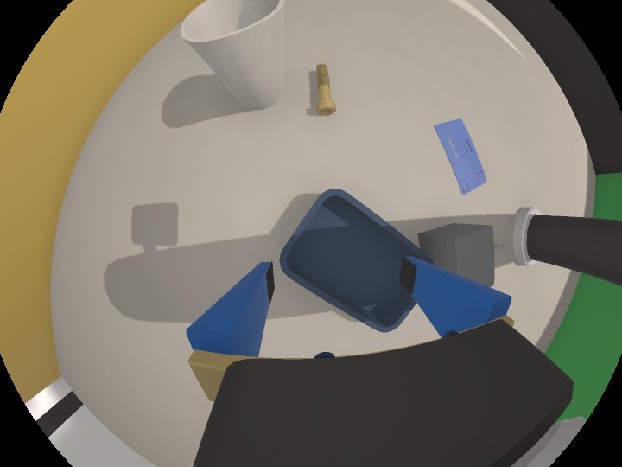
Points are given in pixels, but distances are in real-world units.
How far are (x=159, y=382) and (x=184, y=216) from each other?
0.900 ft

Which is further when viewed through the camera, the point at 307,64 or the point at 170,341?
the point at 170,341

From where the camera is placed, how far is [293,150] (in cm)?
18.4

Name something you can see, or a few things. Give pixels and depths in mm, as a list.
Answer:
- cup [242,49]: 85 mm
- block [462,250]: 133 mm
- tray [352,260]: 190 mm
- bolt [324,92]: 166 mm
- card [461,155]: 186 mm

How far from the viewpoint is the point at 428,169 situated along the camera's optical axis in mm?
188

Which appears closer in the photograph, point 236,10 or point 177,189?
point 236,10

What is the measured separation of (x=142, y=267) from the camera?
190mm

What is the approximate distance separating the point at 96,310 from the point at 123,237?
0.17m

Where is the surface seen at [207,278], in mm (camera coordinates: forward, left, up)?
(192, 106, -46)

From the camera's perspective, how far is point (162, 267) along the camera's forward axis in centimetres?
19.0

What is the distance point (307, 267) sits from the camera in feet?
0.62

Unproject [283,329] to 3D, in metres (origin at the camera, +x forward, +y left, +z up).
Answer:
(0.197, 0.028, -0.098)

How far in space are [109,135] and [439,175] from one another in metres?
0.44

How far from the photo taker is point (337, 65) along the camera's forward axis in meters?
0.18

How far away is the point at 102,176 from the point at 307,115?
29.4 cm

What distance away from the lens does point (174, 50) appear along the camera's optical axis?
0.549 ft

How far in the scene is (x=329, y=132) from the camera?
0.18 metres
